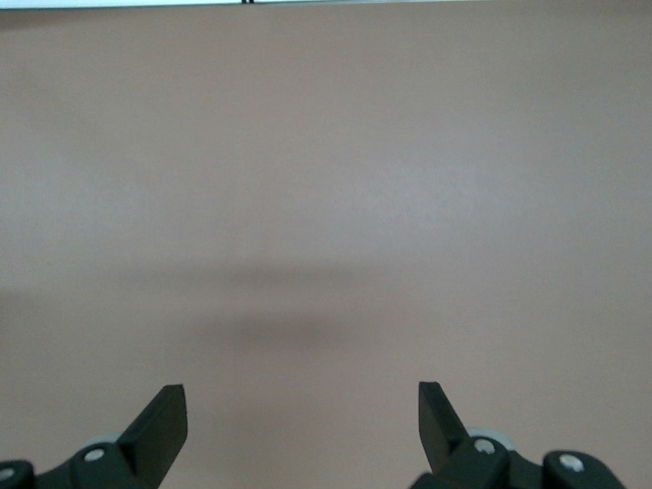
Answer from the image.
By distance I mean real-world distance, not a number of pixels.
The spot at x=128, y=286 is how far from the spot at x=170, y=394?
Answer:
Straight line: 20.3 inches.
Next: the spot at x=544, y=262 or the spot at x=170, y=394, which is closer to the camera?
Answer:
the spot at x=170, y=394
what is distance of the spot at x=220, y=54 to the camera
Answer:
About 22.2 inches from the camera.
What's the camera's distance to the spot at x=128, y=286?
Answer:
Looks like 23.3 inches.
quick q: the spot at x=270, y=69 under 30 inches from the cam? Reply YES or NO.
Answer:
YES.
Checking: how far is the spot at x=475, y=186 from my camera right now?
Answer:
Somewhere near 21.3 inches.
